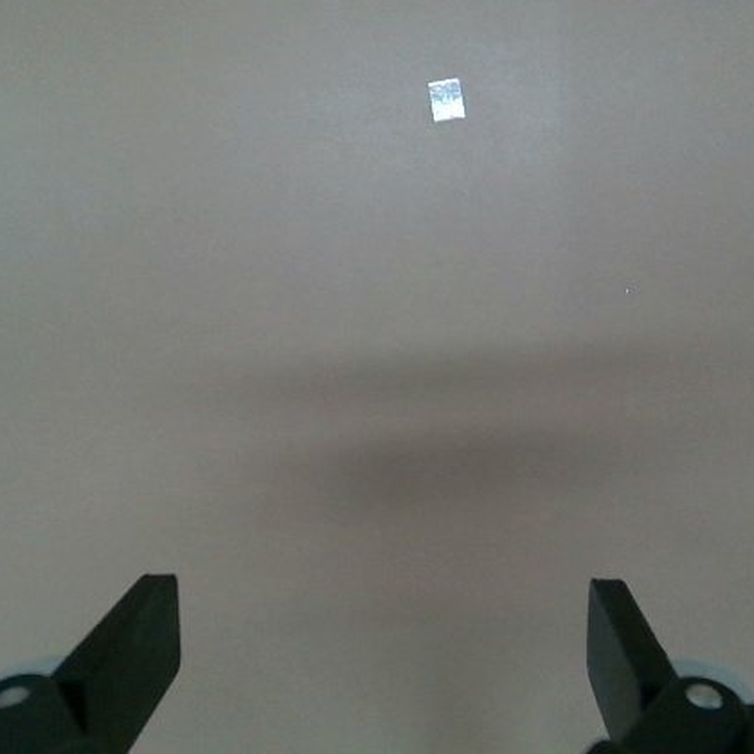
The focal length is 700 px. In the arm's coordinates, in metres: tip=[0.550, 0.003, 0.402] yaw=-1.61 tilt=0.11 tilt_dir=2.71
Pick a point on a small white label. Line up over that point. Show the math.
Small white label: at (447, 98)
Going straight down, the gripper lands at: (439, 310)
Gap right in the image ≈ 0.009 m
Gap up in the image ≈ 0.165 m
Image right, in the arm's axes = (cos(yaw), sin(yaw)) = (cos(-1.61), sin(-1.61)) = (-0.039, -0.999)
Image up, in the arm's axes = (-sin(yaw), cos(yaw)) = (0.999, -0.039)
Move = gap right · image right + gap up · image up = 0.009 · (-0.039, -0.999) + 0.165 · (0.999, -0.039) = (0.164, -0.015) m
Goal = tip + move = (0.550, 0.003) + (0.164, -0.015) = (0.714, -0.012) m
Length of the move = √(0.164² + (-0.015)²) = 0.165 m
Lined up already (within 0.02 m)? 0.165 ≥ 0.02, so no
